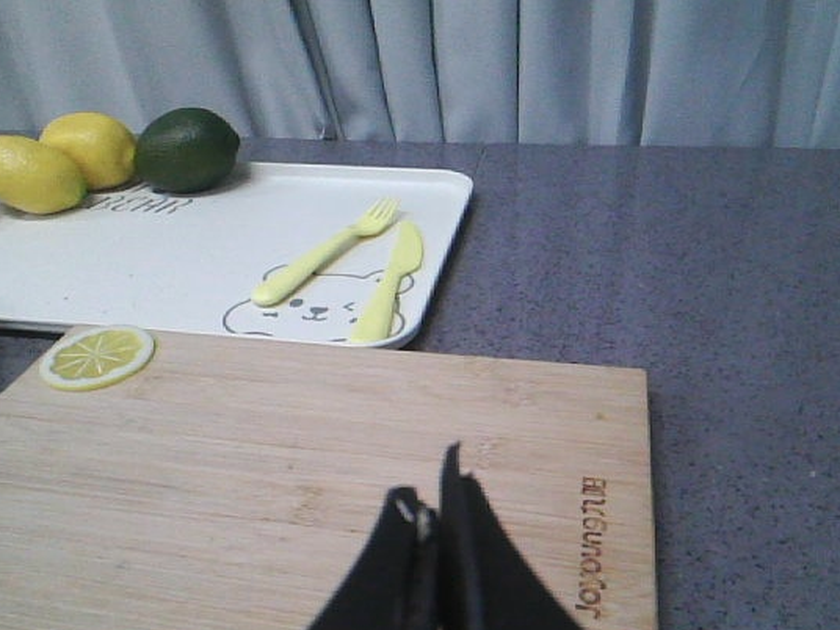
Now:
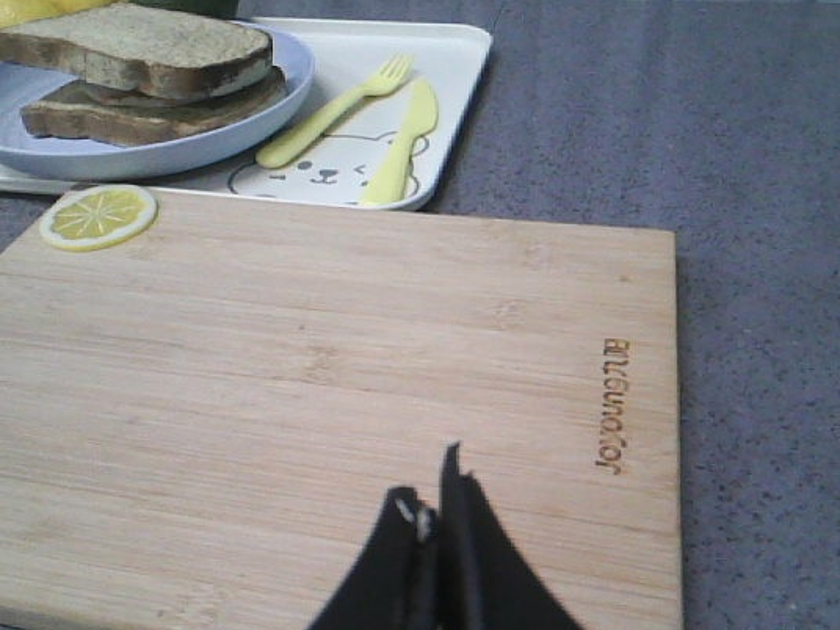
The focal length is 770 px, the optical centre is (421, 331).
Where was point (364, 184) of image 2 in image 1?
[352, 321]
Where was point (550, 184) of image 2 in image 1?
[529, 320]
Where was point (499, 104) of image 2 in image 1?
[480, 243]
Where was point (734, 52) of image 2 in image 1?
[697, 195]
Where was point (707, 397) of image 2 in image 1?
[683, 535]
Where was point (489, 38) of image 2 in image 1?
[470, 182]
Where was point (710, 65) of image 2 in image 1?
[676, 206]
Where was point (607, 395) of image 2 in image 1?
[586, 535]
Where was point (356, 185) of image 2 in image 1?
[345, 322]
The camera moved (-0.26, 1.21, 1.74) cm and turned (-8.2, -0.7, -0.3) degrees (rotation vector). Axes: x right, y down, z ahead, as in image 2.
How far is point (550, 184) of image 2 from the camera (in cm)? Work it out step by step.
Same point in image 1: (529, 320)
Lens distortion: small
Corrected for the turn = (529, 320) rotated by (8.2, 0.7, 0.3) degrees = (540, 209)
Parallax in y = 209 − 184 = 25 px
Pixels from centre = 209 − 331 = -122 px
Depth = (focal length × move down − pixels from centre × move ahead) / parallax = (770 × 1.21 − (-122) × 1.74) / 25 = (931.7 − (-212.28)) / 25 = 1143.98 / 25 = 45.8 cm
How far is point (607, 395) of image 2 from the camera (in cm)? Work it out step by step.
Same point in image 1: (586, 535)
Lens distortion: small
Corrected for the turn = (586, 535) rotated by (8.2, 0.7, 0.3) degrees = (591, 422)
Parallax in y = 422 − 395 = 27 px
Pixels from centre = 422 − 331 = 91 px
Depth = (focal length × move down − pixels from centre × move ahead) / parallax = (770 × 1.21 − 91 × 1.74) / 27 = (931.7 − 158.34) / 27 = 773.36 / 27 = 28.6 cm
